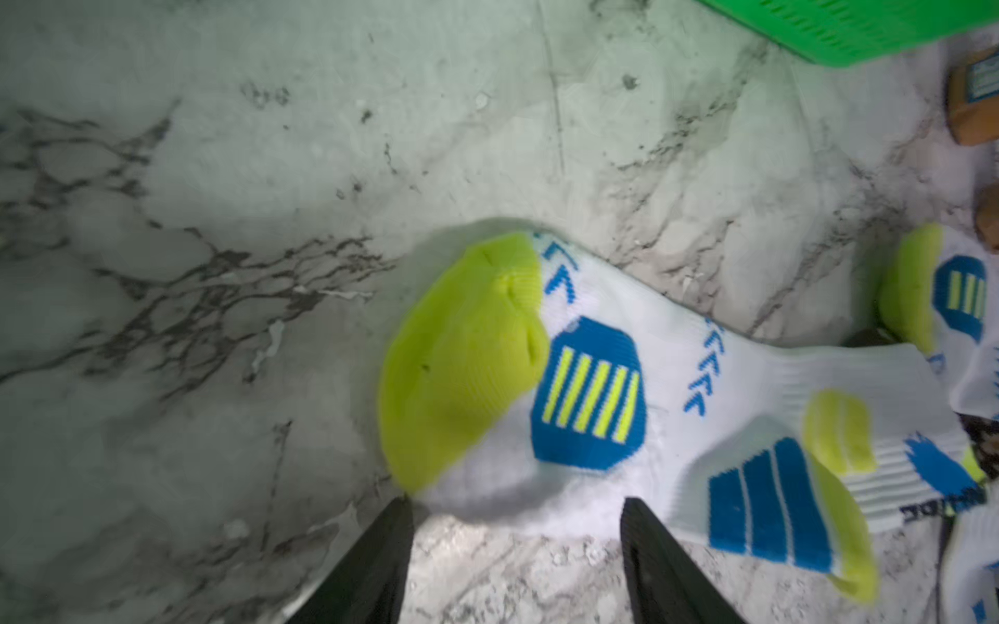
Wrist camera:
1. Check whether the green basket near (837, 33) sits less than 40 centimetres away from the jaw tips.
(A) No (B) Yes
B
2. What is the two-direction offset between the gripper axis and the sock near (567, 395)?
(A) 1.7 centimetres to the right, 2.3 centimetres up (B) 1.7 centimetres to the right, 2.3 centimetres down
A
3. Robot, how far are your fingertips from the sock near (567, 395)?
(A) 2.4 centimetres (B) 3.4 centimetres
B
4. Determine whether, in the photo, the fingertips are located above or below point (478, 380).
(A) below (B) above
A
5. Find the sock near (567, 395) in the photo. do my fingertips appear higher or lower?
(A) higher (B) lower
B
